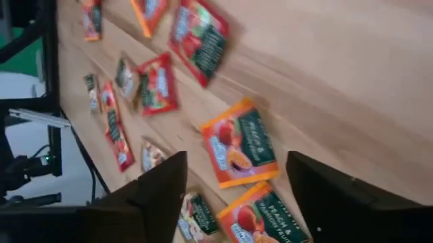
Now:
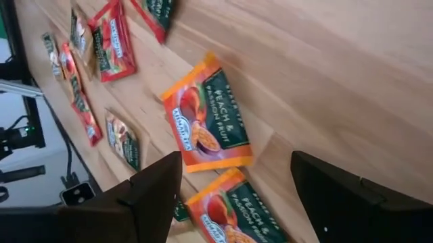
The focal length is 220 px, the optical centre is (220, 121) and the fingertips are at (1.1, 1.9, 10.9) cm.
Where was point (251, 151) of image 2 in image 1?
[277, 167]
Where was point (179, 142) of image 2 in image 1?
[215, 163]
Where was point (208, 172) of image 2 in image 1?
[239, 187]
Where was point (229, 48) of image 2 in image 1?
[259, 93]
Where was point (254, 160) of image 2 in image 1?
[279, 174]
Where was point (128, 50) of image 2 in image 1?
[172, 91]
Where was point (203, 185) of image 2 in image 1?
[234, 198]
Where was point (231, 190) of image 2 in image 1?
[259, 200]
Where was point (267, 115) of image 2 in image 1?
[287, 139]
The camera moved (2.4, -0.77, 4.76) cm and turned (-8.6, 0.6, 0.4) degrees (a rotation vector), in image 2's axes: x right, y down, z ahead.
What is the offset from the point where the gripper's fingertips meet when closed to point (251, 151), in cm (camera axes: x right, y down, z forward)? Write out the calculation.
In image 1: (277, 167)
Lens distortion: small
Without the rotation = (277, 167) rotated by (8.6, -0.6, -0.4) degrees = (274, 133)
Parallax in x = 274 - 251 = 23 px
Pixels from centre = 274 - 220 = 54 px
Depth = (focal length * move right - pixels from centre * move ahead) / parallax = (220 * 2.4 - 54 * 4.76) / 23 = (528 - 257.04) / 23 = 270.96 / 23 = 11.8 cm
Right of the camera = (x - centre x) * depth / focal length = (251 - 220) * 11.8 / 220 = 1.7 cm
Down from the camera = (y - centre y) * depth / focal length = (151 - 121) * 11.8 / 220 = 1.6 cm
From the fingertips = (right, down, depth) - fingertips = (1.7, 1.6, 11.8) - (1.1, 1.9, 10.9) = (0.6, -0.3, 0.9) cm
Between the fingers? maybe
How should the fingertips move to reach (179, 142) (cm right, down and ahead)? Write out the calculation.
In image 1: (215, 163)
Lens distortion: small
Without the rotation = (215, 163) rotated by (8.6, -0.6, -0.4) degrees = (213, 130)
Parallax in x = 213 - 179 = 34 px
Pixels from centre = 213 - 220 = -7 px
Depth = (focal length * move right - pixels from centre * move ahead) / parallax = (220 * 2.4 - (-7) * 4.76) / 34 = (528 - (-33.32)) / 34 = 561.32 / 34 = 16.5 cm
Right of the camera = (x - centre x) * depth / focal length = (179 - 220) * 16.5 / 220 = -3.1 cm
Down from the camera = (y - centre y) * depth / focal length = (142 - 121) * 16.5 / 220 = 1.6 cm
From the fingertips = (right, down, depth) - fingertips = (-3.1, 1.6, 16.5) - (1.1, 1.9, 10.9) = (-4.2, -0.3, 5.6) cm
Between the fingers? no
